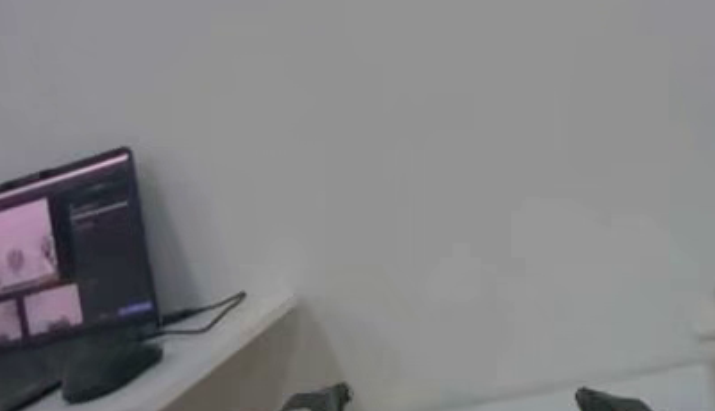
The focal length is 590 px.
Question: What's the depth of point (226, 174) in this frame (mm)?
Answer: As far as I can tell, point (226, 174) is 858 mm from the camera.

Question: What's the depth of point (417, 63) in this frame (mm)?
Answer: As far as I can tell, point (417, 63) is 750 mm from the camera.

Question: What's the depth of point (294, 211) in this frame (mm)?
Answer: As far as I can tell, point (294, 211) is 830 mm from the camera.

